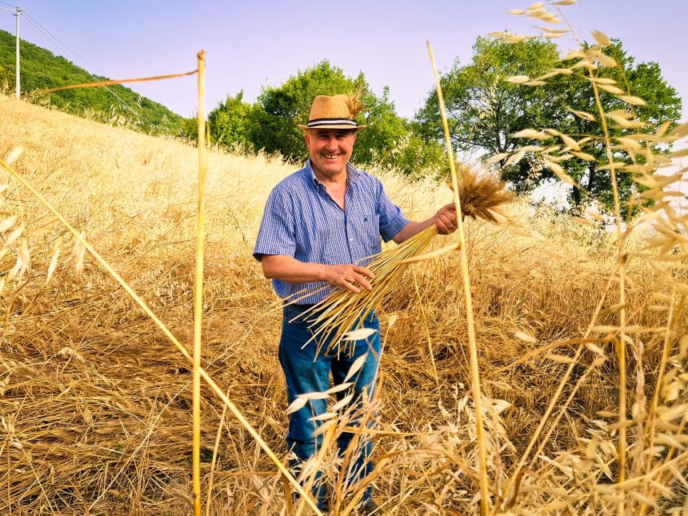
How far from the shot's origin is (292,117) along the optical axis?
80.5 ft

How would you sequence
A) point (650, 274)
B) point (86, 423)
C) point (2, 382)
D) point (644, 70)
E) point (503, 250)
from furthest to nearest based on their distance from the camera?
1. point (644, 70)
2. point (503, 250)
3. point (650, 274)
4. point (86, 423)
5. point (2, 382)

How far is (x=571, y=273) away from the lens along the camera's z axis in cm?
377

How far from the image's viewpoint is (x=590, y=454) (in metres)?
0.74

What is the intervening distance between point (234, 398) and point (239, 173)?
5776 millimetres

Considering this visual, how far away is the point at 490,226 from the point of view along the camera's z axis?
16.2ft

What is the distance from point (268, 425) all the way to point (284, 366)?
2.15 ft

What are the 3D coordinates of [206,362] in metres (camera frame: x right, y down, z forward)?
(-0.85, 0.65, 2.74)

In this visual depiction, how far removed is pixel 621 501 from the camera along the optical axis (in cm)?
65

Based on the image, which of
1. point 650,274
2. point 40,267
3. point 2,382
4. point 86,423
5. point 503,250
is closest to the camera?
point 2,382

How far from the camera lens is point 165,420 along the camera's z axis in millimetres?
2367

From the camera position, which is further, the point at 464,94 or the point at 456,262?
the point at 464,94

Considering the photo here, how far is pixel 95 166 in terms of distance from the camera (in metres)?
5.48

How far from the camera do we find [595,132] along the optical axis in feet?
66.0

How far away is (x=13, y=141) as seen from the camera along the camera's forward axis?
5633 millimetres

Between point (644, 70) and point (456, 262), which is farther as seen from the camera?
point (644, 70)

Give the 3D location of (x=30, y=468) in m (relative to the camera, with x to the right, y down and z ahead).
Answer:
(-1.38, 0.93, 1.94)

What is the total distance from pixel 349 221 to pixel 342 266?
1.63ft

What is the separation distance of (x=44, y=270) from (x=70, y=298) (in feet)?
0.78

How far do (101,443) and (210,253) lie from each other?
84.3 inches

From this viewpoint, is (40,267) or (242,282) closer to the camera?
(40,267)

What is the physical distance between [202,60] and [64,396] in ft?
7.81

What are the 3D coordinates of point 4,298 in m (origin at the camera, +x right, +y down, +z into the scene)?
(-1.96, 0.24, 2.55)
